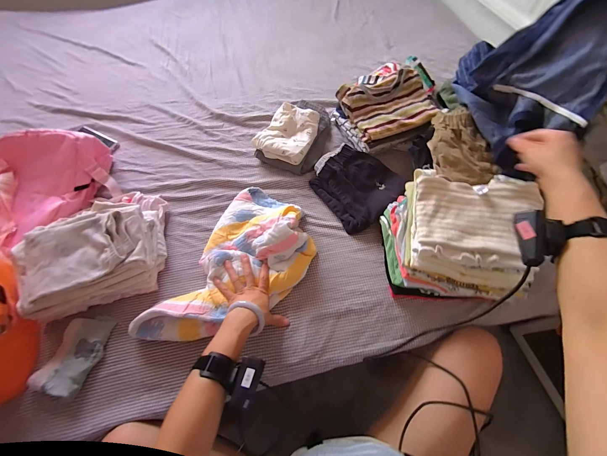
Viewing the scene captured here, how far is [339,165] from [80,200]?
666 millimetres

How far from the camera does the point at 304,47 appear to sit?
3.440ft

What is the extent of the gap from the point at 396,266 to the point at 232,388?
384 mm

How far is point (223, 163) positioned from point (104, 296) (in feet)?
1.430

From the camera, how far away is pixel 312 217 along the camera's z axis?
67.4cm

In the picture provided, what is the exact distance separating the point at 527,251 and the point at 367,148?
48.3cm

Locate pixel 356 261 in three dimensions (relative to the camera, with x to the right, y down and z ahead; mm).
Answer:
(124, 77, 614)

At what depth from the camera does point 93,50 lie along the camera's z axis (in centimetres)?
107.5

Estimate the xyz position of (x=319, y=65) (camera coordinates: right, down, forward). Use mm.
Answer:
(59, -607, 976)

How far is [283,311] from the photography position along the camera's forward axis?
56.8 cm

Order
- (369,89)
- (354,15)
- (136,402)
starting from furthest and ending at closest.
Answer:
(354,15)
(369,89)
(136,402)

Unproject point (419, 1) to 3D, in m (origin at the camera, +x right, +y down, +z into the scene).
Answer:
(0.485, -0.949, 1.094)

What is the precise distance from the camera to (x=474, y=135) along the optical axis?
24.30 inches

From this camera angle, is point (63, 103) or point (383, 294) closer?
point (383, 294)

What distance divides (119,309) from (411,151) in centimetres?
80.0

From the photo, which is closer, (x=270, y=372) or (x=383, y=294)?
(x=270, y=372)

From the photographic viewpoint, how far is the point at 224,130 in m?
0.832

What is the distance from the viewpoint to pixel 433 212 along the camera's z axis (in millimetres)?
497

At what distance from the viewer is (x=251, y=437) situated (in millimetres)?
1128

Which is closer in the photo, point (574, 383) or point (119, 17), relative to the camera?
point (574, 383)

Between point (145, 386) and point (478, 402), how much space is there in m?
0.630

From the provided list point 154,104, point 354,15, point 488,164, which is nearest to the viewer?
point 488,164

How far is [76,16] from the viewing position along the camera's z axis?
1.240m
